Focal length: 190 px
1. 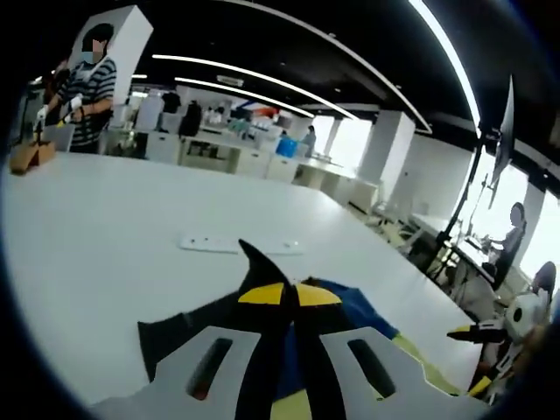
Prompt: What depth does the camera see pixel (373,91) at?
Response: 3.11 m.

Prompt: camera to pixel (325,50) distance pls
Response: 2.24 m.

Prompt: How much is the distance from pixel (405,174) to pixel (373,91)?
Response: 2.10 m.

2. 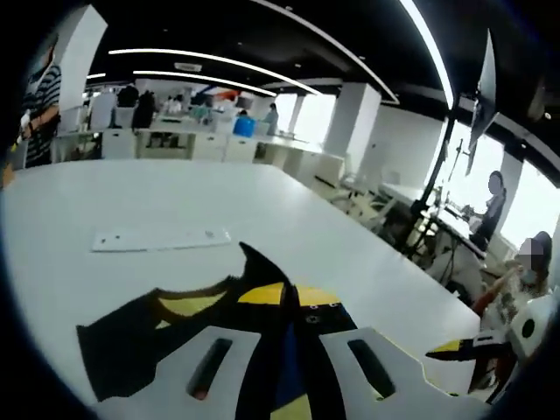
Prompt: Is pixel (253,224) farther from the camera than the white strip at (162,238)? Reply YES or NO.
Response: YES.

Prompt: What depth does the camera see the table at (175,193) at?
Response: 0.45 m.

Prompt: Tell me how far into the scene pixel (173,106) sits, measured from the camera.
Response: 4.19 m.

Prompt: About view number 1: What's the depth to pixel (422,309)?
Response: 0.33 m.

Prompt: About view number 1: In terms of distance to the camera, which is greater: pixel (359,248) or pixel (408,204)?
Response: Pixel (408,204).

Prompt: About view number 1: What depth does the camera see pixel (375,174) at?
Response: 3.71 m.

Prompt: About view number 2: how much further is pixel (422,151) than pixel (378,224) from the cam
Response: 1.12 m.

